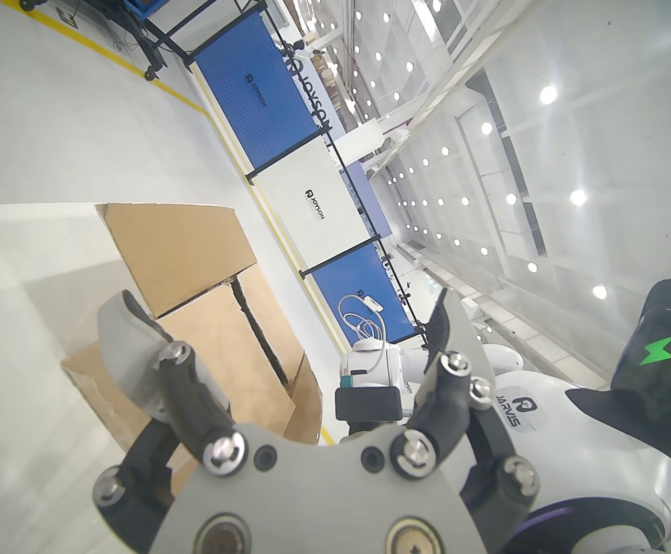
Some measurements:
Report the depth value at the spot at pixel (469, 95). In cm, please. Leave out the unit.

452.4

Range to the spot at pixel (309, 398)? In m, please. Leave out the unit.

0.501

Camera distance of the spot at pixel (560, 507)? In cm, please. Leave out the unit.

28.1

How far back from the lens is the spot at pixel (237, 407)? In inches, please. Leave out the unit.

11.9

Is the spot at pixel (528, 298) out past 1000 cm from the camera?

No

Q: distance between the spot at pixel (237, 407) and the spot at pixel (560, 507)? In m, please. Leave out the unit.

0.434

